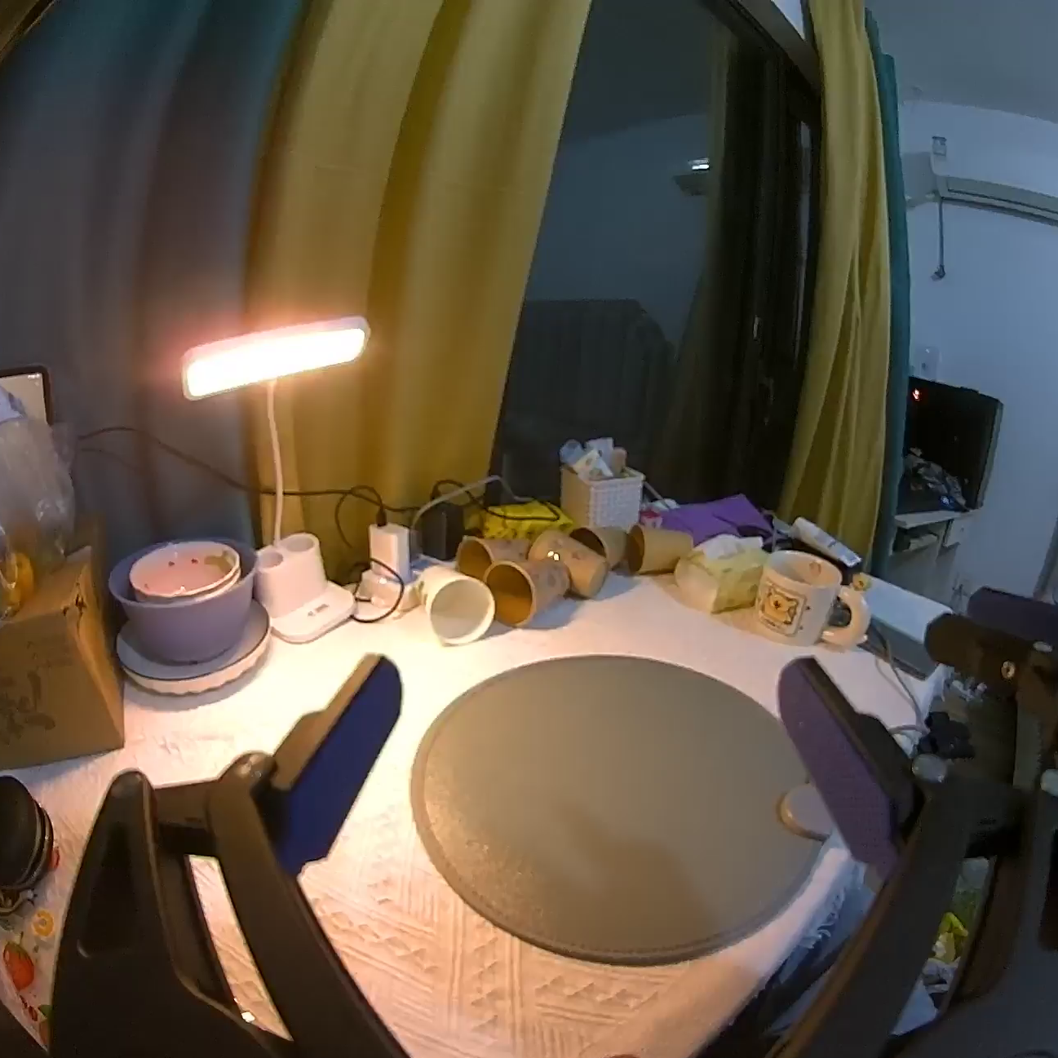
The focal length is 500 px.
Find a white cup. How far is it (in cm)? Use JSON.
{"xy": [461, 604], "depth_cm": 49.9}
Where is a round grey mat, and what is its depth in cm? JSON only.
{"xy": [614, 808], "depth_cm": 31.1}
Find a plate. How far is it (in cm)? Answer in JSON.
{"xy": [195, 672], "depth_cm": 32.6}
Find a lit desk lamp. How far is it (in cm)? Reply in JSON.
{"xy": [276, 354], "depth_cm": 29.9}
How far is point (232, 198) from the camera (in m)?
0.285
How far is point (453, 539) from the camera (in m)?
0.617
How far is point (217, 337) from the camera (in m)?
0.350
